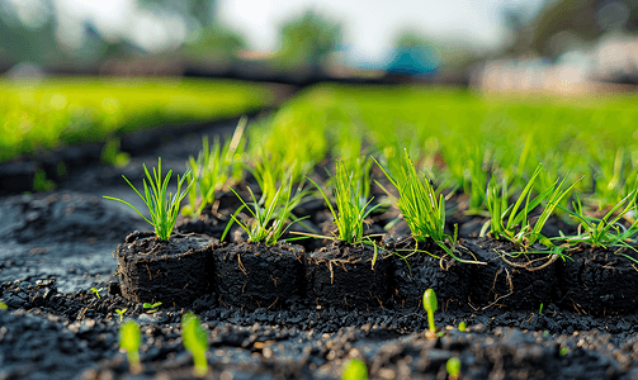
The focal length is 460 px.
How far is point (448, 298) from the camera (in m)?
0.204
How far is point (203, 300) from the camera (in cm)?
21.4
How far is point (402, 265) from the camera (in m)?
0.207
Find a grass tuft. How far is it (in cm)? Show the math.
Location: (159, 200)
Endpoints: (157, 158), (166, 240)
Span in pixels = √((166 - 157)² + (240 - 158)²) = 82 px
Actual span ≈ 3.8 cm
Depth = focal length × actual span / span in pixels = 460 × 3.8 / 82 = 21.3 cm
